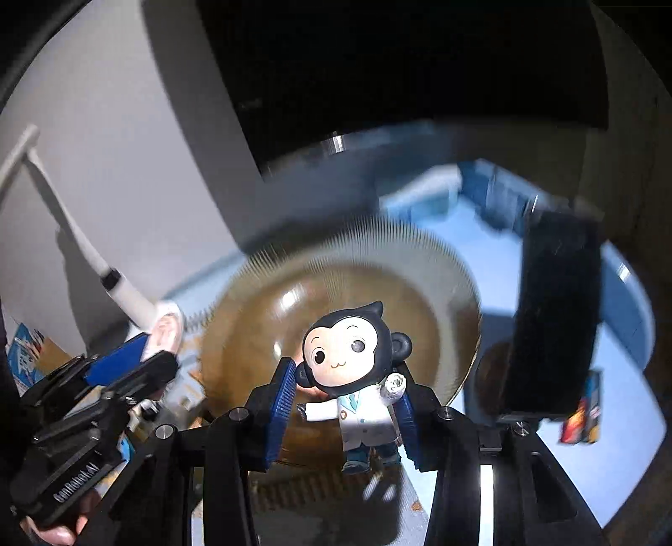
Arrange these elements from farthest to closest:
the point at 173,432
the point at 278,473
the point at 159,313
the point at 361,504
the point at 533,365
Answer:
1. the point at 159,313
2. the point at 278,473
3. the point at 361,504
4. the point at 533,365
5. the point at 173,432

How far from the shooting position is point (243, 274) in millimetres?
294

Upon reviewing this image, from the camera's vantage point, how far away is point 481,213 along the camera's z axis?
384 mm

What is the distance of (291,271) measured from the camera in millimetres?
328

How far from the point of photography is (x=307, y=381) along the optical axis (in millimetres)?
109

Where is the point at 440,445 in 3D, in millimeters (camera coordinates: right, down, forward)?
(32, 47, 68)

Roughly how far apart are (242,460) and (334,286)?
0.277m

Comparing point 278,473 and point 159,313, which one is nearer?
point 278,473

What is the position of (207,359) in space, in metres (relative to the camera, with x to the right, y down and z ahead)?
(-0.129, 0.061, 0.227)

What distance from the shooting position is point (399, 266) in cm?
31.6

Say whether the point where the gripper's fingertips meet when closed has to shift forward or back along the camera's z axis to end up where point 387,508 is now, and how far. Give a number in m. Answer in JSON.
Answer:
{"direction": "forward", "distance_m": 0.032}

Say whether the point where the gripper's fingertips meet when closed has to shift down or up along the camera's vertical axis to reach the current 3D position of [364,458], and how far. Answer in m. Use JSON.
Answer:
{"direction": "down", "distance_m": 0.034}

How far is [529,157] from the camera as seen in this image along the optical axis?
454mm

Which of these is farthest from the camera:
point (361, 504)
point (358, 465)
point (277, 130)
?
point (277, 130)

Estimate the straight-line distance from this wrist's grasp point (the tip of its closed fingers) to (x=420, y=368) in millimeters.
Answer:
140

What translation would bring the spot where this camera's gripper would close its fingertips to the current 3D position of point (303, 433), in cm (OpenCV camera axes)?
(-2.9, 7.3, 5.9)

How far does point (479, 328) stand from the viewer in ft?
0.571

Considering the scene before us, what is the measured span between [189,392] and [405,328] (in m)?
0.283

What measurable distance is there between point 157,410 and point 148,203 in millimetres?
301

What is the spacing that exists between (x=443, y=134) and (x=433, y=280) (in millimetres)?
309

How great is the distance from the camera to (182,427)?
9.79 inches

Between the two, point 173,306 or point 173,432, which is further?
point 173,306

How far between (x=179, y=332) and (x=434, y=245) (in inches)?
14.63

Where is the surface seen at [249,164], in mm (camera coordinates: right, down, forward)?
(-131, -196, 330)

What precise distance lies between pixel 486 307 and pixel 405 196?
0.658 ft

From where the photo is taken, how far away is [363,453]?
98mm

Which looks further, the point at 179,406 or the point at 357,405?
the point at 179,406
